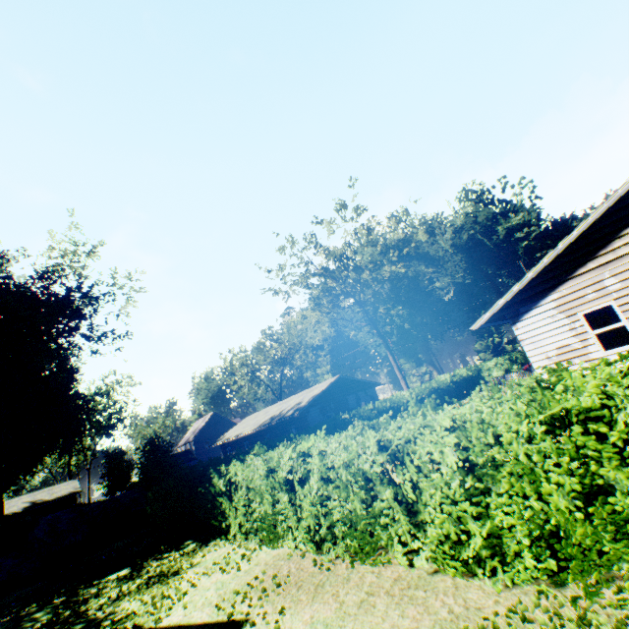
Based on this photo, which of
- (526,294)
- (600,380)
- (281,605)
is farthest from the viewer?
(526,294)

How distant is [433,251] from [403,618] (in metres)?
63.8

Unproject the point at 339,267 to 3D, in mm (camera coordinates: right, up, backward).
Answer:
(2881, 5367, -36156)

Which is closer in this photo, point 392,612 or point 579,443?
point 579,443

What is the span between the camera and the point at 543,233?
5581 centimetres

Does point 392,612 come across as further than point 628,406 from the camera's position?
Yes

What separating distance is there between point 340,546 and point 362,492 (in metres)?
1.09

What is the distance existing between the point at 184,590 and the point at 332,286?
3398cm

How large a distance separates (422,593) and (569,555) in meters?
2.18

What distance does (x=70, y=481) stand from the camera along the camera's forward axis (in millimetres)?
50688

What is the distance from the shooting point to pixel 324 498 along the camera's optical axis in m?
7.20

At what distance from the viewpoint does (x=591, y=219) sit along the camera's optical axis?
1035 centimetres

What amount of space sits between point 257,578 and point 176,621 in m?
1.68

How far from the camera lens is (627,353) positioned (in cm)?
445

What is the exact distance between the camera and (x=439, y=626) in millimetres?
3947

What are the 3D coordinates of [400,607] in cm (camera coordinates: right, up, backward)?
(124, -423, -453)

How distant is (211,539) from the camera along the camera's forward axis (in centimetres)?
1108

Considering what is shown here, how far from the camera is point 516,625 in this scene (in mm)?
3574

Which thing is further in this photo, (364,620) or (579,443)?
(364,620)

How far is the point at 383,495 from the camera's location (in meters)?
5.94

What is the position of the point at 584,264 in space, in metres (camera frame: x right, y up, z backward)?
(9.38, 1.72, -10.93)

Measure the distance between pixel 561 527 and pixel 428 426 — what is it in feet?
6.64

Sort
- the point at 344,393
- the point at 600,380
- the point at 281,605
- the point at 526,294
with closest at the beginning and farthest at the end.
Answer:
1. the point at 600,380
2. the point at 281,605
3. the point at 526,294
4. the point at 344,393
